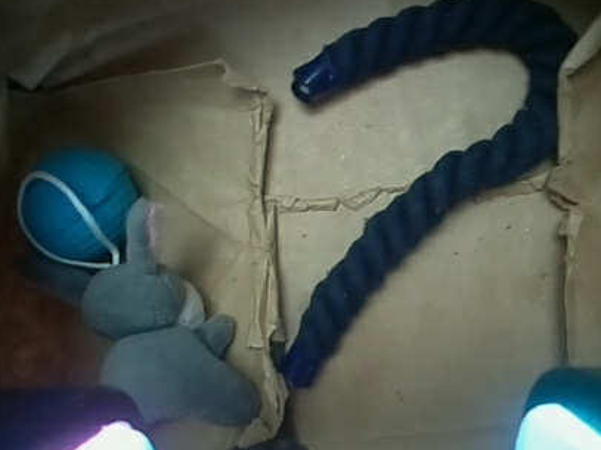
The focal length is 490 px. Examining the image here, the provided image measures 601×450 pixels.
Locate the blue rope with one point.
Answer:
(452, 167)

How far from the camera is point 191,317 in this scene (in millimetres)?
167

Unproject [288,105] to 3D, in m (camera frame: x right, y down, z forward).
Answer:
(-0.004, -0.045, 0.184)

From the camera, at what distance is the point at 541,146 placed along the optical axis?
156 millimetres

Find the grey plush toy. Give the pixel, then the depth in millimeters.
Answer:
(161, 344), 155 millimeters

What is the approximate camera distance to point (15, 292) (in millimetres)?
173

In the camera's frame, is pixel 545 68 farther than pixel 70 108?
No

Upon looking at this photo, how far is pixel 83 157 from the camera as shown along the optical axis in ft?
0.55

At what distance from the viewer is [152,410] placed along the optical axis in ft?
0.50

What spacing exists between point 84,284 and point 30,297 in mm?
30

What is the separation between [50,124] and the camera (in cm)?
19.4

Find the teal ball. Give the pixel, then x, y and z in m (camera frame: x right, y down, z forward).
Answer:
[79,208], at (-0.070, -0.005, 0.154)

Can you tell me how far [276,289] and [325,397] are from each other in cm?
4.5

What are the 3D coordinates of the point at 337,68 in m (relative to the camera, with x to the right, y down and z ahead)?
(0.012, -0.053, 0.167)

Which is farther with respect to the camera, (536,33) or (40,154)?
(40,154)

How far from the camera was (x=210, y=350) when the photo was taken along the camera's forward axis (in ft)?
0.54

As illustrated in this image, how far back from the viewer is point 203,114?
0.18 meters

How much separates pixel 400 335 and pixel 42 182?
134 millimetres

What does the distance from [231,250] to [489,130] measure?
0.341 ft
